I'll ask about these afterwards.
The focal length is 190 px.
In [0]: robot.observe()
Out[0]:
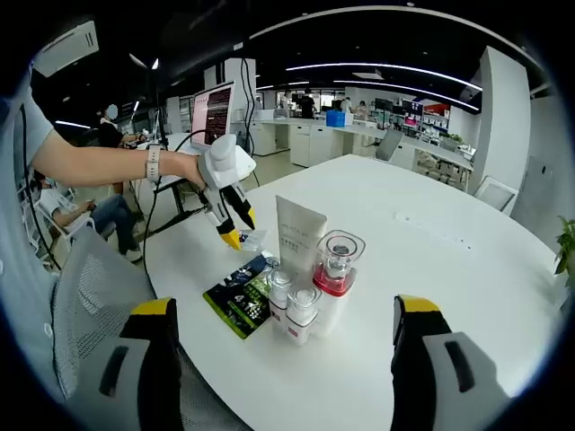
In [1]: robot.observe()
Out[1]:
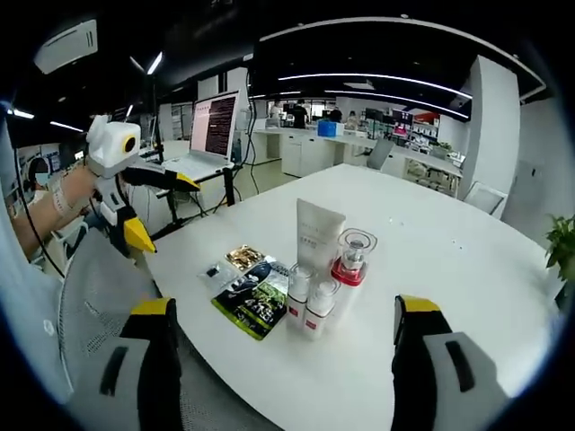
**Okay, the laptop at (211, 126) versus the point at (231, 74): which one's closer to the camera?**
laptop at (211, 126)

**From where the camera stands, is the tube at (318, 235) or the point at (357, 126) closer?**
tube at (318, 235)

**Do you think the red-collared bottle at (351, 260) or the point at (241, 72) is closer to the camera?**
red-collared bottle at (351, 260)

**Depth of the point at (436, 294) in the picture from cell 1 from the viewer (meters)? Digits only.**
0.267

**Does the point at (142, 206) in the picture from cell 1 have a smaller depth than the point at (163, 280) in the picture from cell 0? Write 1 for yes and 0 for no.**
0

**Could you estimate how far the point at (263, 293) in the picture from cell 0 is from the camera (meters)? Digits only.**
0.292

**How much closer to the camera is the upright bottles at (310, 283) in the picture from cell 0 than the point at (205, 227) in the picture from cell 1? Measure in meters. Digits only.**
0.309

